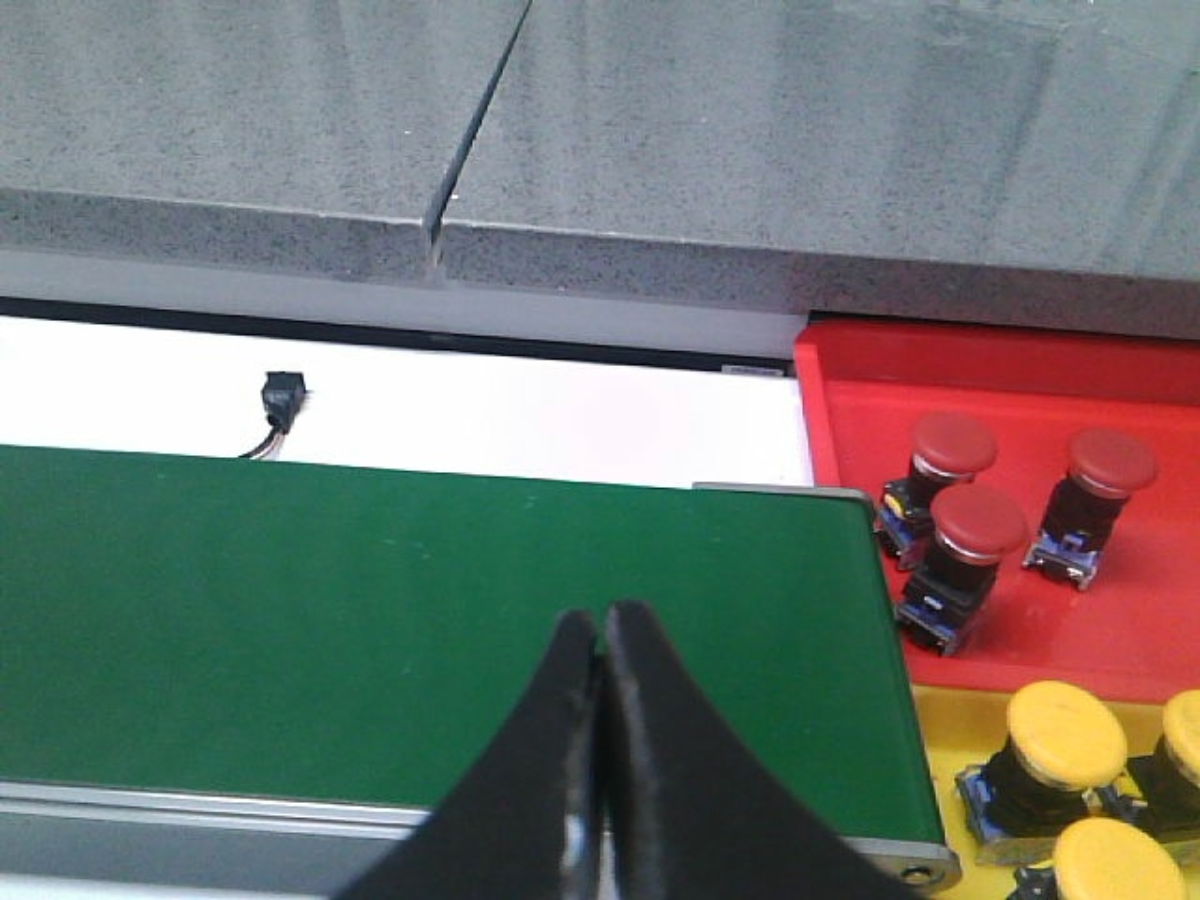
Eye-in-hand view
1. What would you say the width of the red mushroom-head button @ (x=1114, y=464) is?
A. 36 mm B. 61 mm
A.
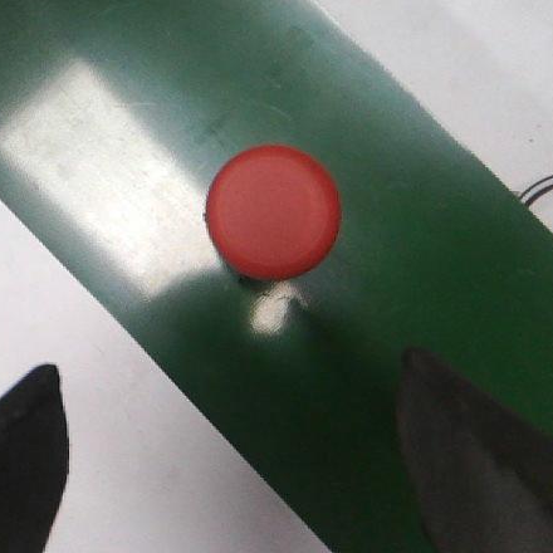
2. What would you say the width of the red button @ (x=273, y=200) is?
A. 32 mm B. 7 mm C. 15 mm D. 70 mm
A.
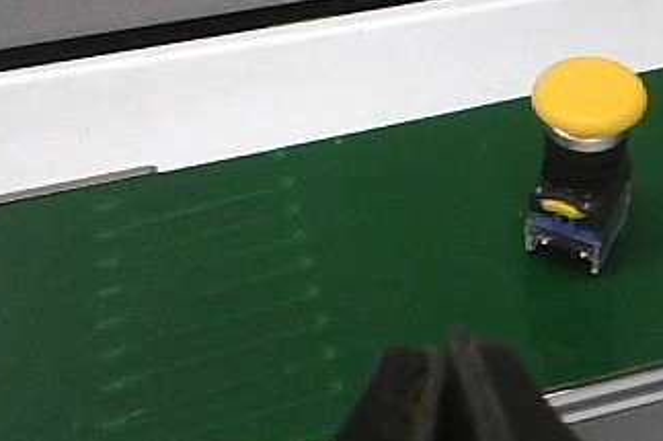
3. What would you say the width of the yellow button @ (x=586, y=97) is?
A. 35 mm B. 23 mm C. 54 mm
A.
